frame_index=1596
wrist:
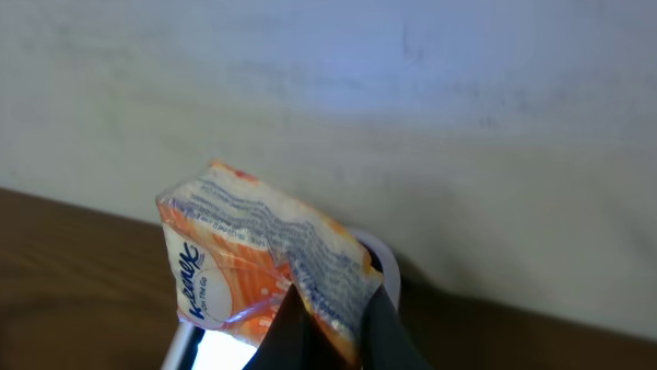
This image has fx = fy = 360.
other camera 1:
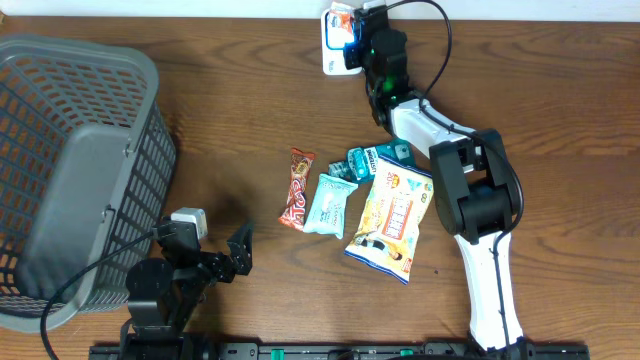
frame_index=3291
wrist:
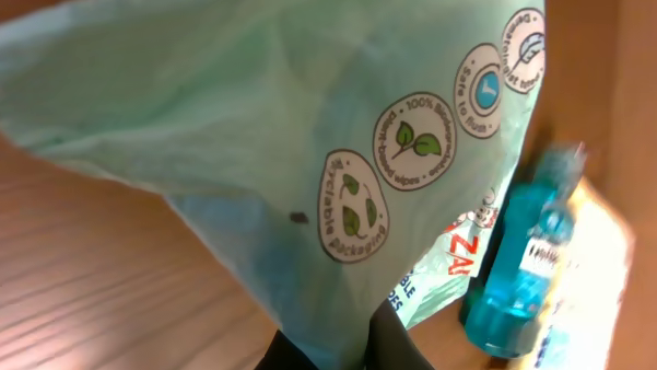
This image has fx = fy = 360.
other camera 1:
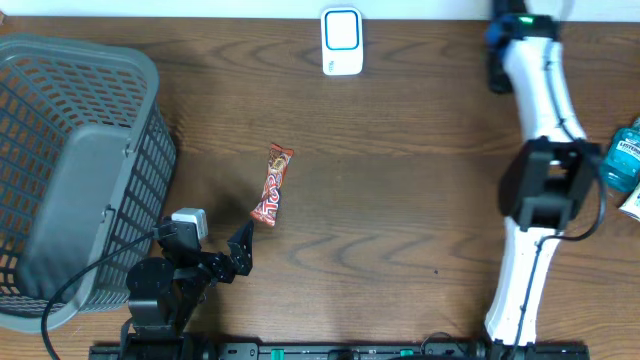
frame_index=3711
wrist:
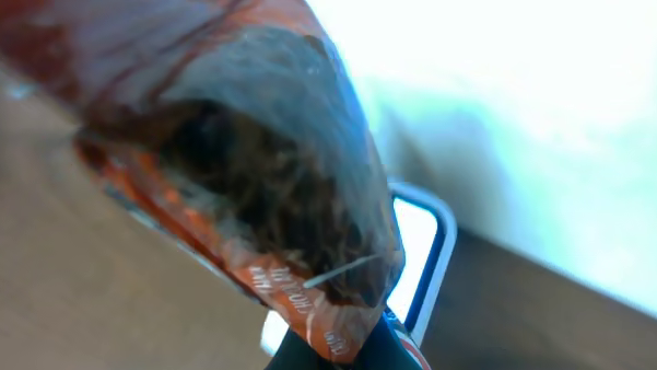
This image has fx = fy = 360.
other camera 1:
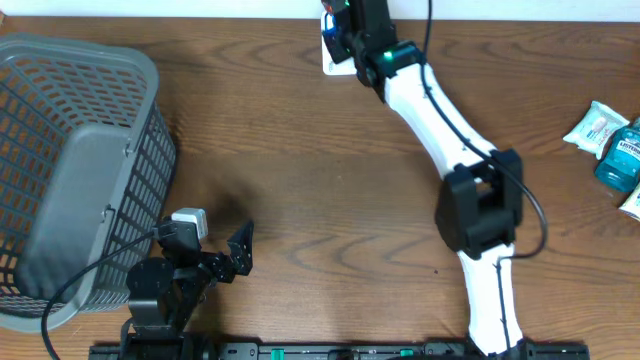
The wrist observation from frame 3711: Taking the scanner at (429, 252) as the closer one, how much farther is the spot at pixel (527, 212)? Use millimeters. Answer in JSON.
{"result_mm": 49}
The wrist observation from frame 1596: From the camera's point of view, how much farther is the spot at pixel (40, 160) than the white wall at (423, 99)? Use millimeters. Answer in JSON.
{"result_mm": 121}
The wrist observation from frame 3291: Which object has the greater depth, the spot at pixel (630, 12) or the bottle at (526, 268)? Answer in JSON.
{"result": "spot at pixel (630, 12)"}
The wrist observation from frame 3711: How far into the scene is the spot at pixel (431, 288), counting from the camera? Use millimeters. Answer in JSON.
{"result_mm": 204}
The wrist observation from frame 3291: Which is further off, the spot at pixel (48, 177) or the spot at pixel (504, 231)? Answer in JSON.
{"result": "spot at pixel (504, 231)"}
